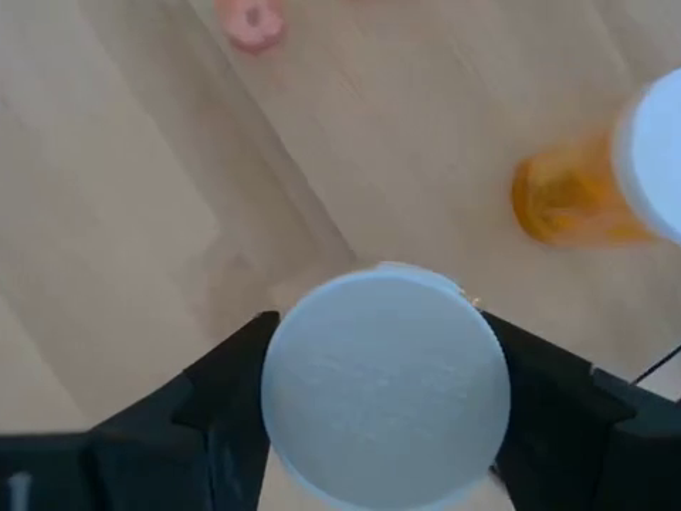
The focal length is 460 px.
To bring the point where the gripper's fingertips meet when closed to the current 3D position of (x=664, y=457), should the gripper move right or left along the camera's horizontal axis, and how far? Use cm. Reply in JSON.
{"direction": "right", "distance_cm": 2.8}

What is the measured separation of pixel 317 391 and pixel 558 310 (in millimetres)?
126

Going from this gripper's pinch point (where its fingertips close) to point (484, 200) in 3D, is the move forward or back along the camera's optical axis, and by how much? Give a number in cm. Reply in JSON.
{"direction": "forward", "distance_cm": 6.4}

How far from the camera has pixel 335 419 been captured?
0.274 ft

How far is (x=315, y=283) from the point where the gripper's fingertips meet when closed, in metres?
0.20

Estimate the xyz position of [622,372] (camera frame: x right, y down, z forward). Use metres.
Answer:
(0.107, 0.045, 0.178)

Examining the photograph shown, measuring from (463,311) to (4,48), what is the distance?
35.6 cm

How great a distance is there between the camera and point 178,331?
0.987 ft

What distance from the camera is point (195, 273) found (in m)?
0.30

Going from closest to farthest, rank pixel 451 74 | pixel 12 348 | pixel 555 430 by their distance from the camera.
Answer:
pixel 555 430 < pixel 451 74 < pixel 12 348

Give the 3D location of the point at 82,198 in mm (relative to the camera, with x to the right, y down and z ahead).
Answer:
(-169, -38, 298)

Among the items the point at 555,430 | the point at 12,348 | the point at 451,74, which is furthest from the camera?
the point at 12,348

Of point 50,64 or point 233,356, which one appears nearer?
point 233,356

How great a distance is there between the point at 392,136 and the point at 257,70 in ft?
0.18

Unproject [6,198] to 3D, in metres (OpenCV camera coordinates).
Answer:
(-0.218, -0.037, 0.292)

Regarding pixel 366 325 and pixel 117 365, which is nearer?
pixel 366 325

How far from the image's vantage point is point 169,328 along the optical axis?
0.985 ft

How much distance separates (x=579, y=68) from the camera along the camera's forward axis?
0.593 feet

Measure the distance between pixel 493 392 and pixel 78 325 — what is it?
0.29 meters

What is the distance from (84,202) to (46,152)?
0.136 ft

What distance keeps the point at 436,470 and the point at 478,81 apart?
14.4cm

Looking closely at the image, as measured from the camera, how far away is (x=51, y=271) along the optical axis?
0.29 meters

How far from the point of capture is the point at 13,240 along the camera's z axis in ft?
0.96

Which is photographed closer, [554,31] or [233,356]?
[233,356]

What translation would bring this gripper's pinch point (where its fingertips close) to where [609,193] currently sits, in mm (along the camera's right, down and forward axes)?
(63, -34, 12)

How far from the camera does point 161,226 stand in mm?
303

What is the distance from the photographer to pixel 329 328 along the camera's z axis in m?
0.08
